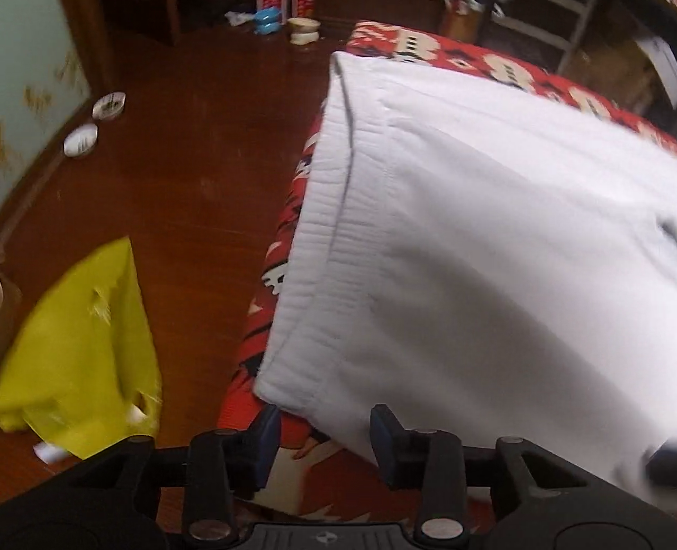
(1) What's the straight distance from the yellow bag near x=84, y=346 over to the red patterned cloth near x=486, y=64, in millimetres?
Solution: 681 mm.
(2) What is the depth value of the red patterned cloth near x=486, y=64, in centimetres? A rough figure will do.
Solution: 42 cm.
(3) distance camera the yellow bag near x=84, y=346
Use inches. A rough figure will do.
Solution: 20 in.
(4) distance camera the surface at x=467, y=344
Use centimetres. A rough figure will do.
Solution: 18 cm.
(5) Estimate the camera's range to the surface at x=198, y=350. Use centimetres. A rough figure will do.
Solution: 71 cm.
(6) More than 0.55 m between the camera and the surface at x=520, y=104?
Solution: No.
